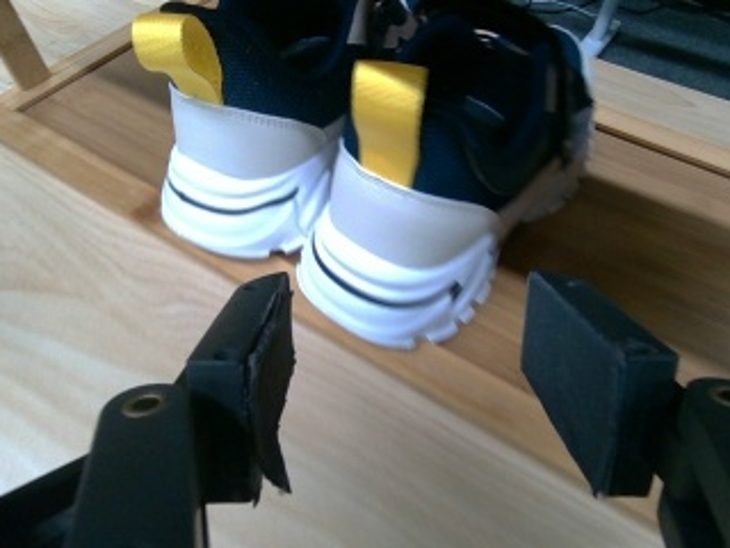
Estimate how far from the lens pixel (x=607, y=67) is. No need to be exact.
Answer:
346 mm
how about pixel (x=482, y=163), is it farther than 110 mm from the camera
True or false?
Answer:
true
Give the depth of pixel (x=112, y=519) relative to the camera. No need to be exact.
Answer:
48 mm
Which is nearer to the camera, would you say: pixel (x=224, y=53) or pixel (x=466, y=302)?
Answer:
pixel (x=224, y=53)
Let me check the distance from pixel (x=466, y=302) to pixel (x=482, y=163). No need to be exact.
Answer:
67 mm
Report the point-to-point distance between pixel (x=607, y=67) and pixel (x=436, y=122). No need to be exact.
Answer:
256 mm
